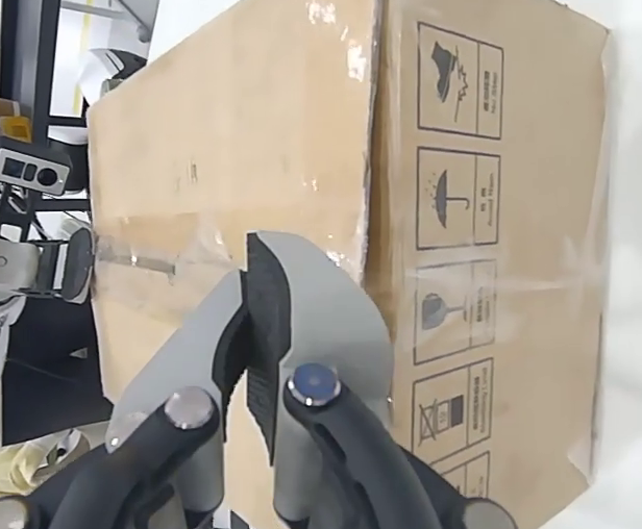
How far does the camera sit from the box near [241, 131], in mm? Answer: 214 millimetres
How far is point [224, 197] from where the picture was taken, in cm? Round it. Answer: 23 centimetres
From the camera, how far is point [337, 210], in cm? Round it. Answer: 17 centimetres
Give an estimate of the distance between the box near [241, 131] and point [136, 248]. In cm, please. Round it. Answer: 15 centimetres
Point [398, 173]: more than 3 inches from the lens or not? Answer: yes
